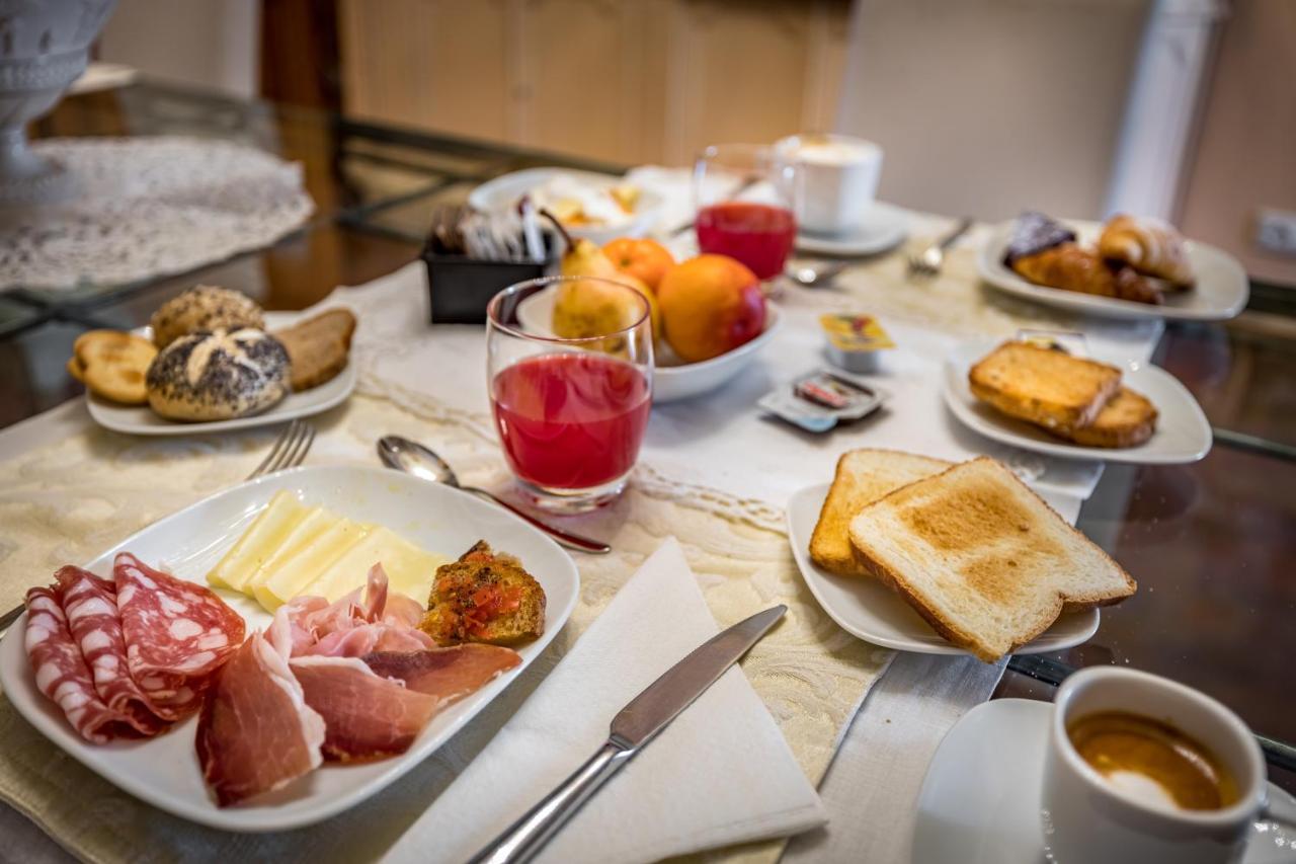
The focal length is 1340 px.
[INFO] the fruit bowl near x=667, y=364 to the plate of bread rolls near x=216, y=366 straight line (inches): 12.0
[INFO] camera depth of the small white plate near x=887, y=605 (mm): 698
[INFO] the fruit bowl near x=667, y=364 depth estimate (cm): 94.7
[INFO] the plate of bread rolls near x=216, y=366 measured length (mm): 181
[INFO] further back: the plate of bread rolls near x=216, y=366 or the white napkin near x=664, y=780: plate of bread rolls
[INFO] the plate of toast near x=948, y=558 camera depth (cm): 70.7
